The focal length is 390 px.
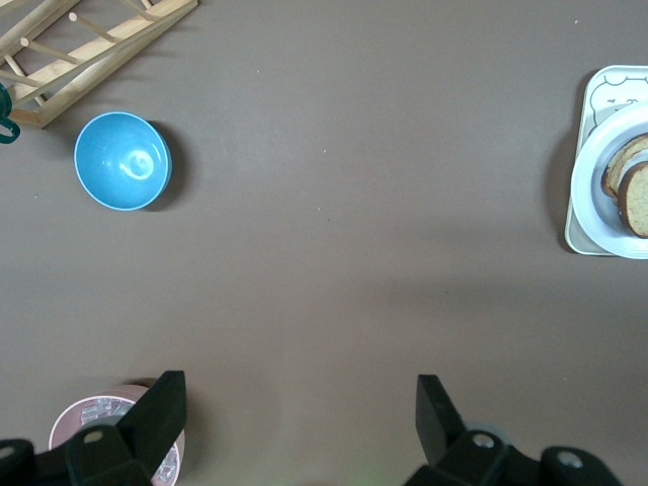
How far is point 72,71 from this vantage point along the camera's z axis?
525 millimetres

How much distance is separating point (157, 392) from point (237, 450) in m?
0.629

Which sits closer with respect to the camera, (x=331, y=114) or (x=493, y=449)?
(x=493, y=449)

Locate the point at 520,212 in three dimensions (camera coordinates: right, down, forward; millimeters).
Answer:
(291, -53, 588)

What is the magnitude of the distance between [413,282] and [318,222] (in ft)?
0.575

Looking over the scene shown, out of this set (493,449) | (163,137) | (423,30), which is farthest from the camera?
(163,137)

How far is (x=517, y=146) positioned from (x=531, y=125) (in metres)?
0.035

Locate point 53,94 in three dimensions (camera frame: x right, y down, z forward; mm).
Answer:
(-406, -226, 576)

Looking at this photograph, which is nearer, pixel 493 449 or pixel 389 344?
pixel 493 449

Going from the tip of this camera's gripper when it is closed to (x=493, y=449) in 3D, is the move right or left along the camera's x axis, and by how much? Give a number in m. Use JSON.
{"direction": "right", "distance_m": 0.054}

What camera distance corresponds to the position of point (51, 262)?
0.629 meters

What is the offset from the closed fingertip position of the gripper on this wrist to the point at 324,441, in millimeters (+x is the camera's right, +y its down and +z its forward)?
(6, 268, 499)

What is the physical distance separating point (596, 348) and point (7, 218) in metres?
0.960

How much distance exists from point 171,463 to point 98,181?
443 mm

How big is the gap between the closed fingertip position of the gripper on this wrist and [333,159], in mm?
463

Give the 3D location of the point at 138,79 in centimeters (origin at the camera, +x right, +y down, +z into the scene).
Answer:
(-28.0, -24.8, 57.6)

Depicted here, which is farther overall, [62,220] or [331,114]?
[62,220]

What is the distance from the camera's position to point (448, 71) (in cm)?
55.7

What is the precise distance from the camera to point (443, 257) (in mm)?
603

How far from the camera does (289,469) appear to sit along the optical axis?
67.5cm

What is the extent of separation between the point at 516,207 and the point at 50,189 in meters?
0.719

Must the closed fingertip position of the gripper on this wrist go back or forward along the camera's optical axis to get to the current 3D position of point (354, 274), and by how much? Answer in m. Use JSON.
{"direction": "forward", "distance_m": 0.448}

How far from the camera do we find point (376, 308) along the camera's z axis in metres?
0.620

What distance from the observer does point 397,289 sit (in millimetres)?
614

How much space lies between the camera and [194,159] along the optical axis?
592 millimetres

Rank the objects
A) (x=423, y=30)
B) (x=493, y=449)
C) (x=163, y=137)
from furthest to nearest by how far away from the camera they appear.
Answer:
(x=163, y=137), (x=423, y=30), (x=493, y=449)

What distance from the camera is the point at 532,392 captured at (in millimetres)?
634
